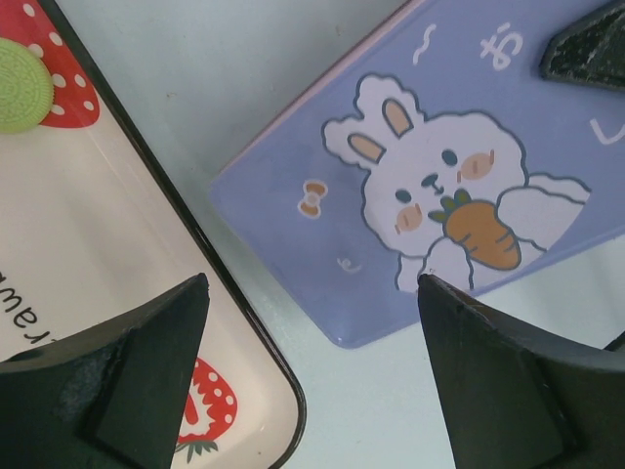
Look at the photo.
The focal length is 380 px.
[INFO] end effector approach offset of the green disc at (26, 88) (inches): 3.7
[INFO] range to the rabbit-printed tin at (431, 156) from gripper tips (inches): 2.7
